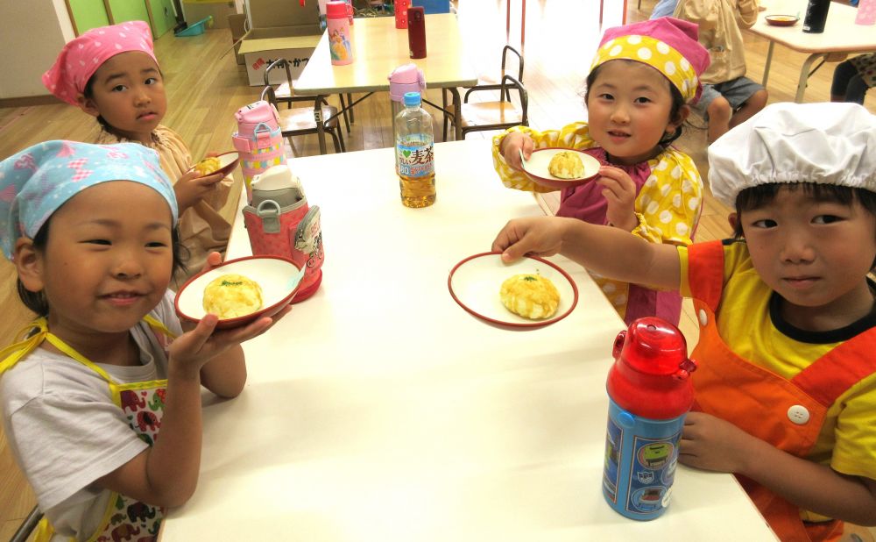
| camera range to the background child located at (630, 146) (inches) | 51.2 |
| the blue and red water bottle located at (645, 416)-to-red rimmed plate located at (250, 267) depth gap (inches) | 13.0 |
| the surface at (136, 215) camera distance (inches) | 35.2 |
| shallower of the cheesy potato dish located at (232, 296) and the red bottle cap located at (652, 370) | red bottle cap |
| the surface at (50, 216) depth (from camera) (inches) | 34.2 |
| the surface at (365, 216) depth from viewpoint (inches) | 54.3 |
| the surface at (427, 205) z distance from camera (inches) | 55.0 |
